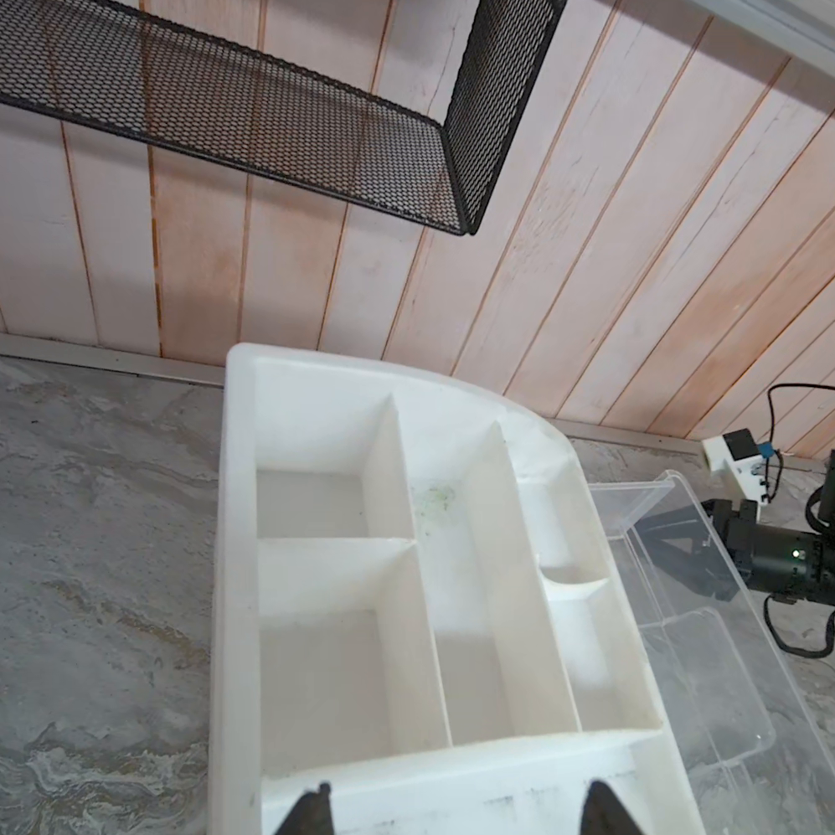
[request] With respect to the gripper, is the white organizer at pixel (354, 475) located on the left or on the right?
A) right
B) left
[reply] B) left
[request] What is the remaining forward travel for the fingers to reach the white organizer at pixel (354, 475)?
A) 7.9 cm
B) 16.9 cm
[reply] B) 16.9 cm
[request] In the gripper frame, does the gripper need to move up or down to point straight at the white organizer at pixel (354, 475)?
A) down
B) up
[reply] A) down
